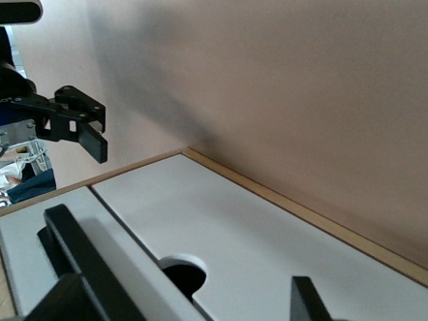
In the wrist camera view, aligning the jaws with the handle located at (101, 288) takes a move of 41 mm to the left and 4 mm down.
